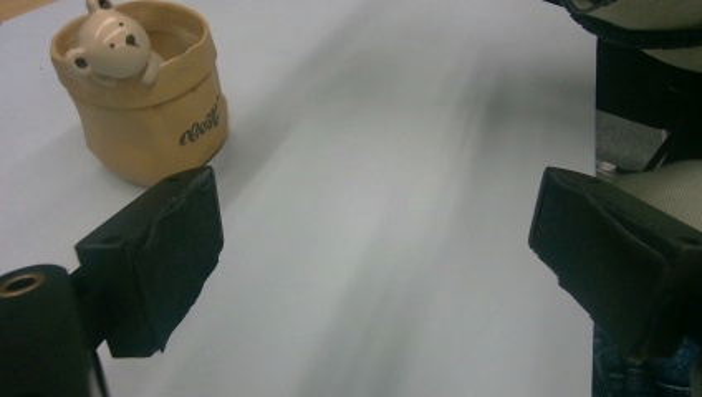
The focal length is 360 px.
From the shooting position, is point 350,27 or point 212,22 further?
point 350,27

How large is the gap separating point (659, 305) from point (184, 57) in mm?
205

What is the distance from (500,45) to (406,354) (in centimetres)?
35.3

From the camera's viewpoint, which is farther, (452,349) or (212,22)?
(212,22)

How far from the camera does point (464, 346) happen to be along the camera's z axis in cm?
18.6

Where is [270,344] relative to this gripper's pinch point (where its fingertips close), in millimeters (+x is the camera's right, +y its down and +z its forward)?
(-49, 70, 63)

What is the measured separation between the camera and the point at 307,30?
1.200 feet

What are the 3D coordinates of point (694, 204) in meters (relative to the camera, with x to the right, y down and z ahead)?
(0.237, 0.004, 0.246)

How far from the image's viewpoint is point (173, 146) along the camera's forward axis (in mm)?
202

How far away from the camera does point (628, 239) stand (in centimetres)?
6.7

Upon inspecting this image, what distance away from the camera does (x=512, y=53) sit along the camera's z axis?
385 mm

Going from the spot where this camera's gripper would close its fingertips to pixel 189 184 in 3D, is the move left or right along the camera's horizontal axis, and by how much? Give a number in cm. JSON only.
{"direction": "left", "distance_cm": 4.7}

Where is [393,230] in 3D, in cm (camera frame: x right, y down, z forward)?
(2.6, 2.0, 22.6)

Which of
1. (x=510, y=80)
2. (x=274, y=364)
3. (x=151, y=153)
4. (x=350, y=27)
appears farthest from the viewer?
(x=350, y=27)

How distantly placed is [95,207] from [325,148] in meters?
0.149

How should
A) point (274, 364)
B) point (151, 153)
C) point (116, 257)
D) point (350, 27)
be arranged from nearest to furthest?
point (116, 257) → point (274, 364) → point (151, 153) → point (350, 27)

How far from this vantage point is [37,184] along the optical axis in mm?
215

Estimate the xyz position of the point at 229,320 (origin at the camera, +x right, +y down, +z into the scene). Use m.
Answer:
(-0.061, 0.061, 0.180)

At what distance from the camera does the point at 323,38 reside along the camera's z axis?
359mm

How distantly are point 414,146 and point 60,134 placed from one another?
249mm

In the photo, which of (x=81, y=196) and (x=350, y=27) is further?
(x=350, y=27)

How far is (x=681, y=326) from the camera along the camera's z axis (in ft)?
0.209

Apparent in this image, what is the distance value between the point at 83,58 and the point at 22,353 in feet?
0.484

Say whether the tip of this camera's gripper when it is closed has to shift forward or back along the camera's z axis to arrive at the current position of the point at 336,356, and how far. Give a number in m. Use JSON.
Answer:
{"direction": "forward", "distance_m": 0.064}

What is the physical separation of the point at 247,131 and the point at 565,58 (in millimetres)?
352

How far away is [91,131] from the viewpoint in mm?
196

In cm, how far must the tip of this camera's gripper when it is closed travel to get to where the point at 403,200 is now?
13.3
